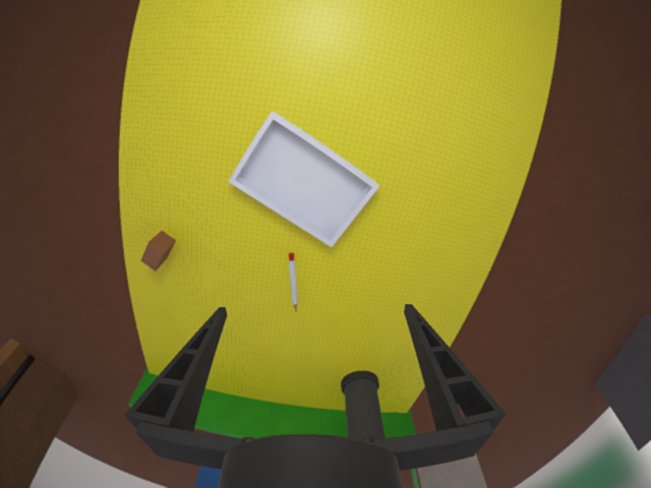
Which is nearest the camera out of the pencil @ column 293, row 280 and the block @ column 158, row 250? Answer: The block.
Tell me which of pixel column 319, row 70 and the tray @ column 302, row 179 is more distant from the lens. Answer: The tray @ column 302, row 179.
I want to know how far pixel column 393, row 181 is from the camera. Answer in centimeters. Round it. Answer: 45 cm.
is pixel column 320, row 76 more distant from the lens than pixel column 538, row 310 Answer: No.
How far is pixel column 77, row 250 from me, looking through this camera in centimeters? Round it. Answer: 115 cm.
Give me the range from the camera to pixel column 39, row 295. Answer in centimeters. Round it. Answer: 129 cm.
Less than 20 cm between the lens and pixel column 408, row 223? Answer: No.
